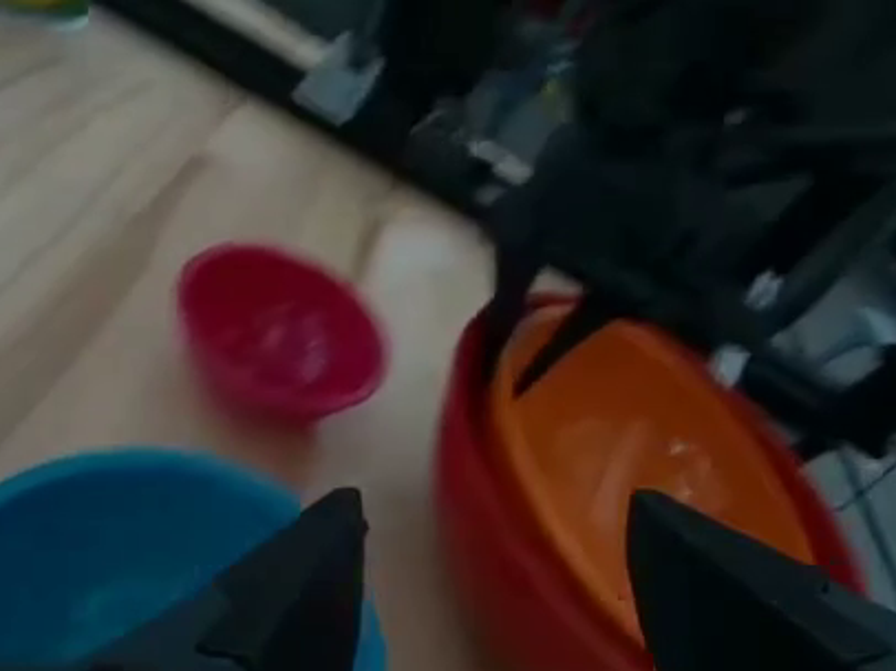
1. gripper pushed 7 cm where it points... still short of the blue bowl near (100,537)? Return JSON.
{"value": true}
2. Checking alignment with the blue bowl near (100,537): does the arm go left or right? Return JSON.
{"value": "left"}
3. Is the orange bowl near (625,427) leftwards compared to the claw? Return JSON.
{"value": false}
